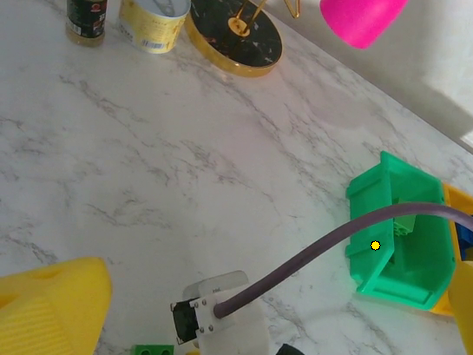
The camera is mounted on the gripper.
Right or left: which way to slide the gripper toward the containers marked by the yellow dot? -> right
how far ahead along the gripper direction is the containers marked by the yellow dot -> roughly 0.242 metres
